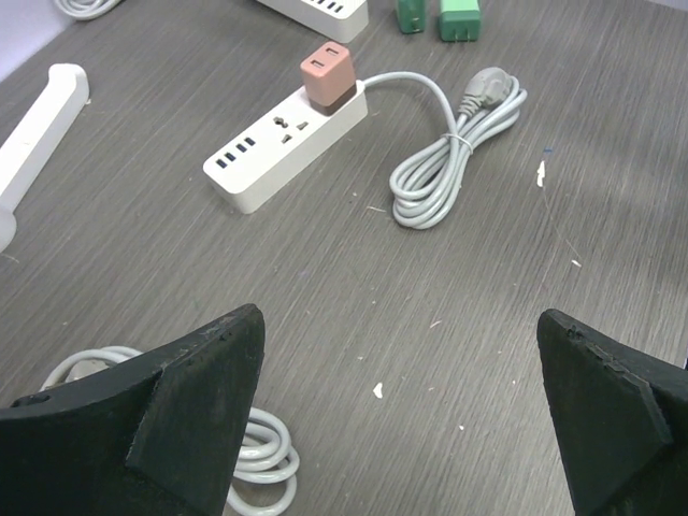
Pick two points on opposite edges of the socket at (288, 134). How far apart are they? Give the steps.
Actual size ≈ 5.6 cm
Opposite edges: (270, 112), (310, 162)
Size in the image = √((310 - 270)² + (162 - 112)²) = 64 px
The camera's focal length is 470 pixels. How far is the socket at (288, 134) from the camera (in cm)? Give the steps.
Distance = focal length · actual size / size in the image = 470 · 5.6 / 64 = 41.1 cm
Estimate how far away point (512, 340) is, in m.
0.344
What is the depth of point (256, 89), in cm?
46.7
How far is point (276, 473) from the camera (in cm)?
28.6
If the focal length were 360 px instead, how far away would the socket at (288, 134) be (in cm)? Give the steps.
Distance = focal length · actual size / size in the image = 360 · 5.6 / 64 = 31.5 cm
